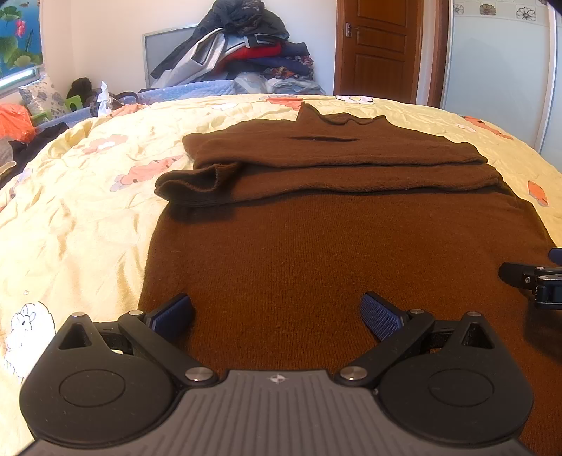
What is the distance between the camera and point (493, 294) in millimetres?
138

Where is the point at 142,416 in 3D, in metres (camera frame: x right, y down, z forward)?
(-0.029, 0.039, 0.041)

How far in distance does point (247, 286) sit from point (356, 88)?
263.2cm

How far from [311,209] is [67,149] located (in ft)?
1.62

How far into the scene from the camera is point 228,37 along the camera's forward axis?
4.911ft

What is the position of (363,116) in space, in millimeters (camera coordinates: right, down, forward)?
(176, -240, 475)

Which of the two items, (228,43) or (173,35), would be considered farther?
(173,35)

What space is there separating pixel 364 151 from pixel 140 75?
8.807 feet

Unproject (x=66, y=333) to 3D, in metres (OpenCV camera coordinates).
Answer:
(-0.076, 0.036, 0.068)

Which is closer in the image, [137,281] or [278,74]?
[137,281]

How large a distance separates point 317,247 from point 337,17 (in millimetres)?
2591

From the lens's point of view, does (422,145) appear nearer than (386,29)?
Yes

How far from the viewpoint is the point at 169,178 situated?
0.657ft

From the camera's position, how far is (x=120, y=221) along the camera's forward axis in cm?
21.1

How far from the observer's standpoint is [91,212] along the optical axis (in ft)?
0.74

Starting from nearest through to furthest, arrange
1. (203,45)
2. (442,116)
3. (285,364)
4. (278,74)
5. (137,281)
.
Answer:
(285,364) → (137,281) → (442,116) → (203,45) → (278,74)

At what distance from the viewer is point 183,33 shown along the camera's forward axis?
5.835 ft

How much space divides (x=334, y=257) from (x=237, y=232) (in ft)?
0.24

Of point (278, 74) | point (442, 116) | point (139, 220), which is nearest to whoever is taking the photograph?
point (139, 220)

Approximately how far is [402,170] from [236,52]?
72.09 inches

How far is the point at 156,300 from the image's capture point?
0.472ft

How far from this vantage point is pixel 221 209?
0.711ft

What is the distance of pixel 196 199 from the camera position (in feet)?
0.69
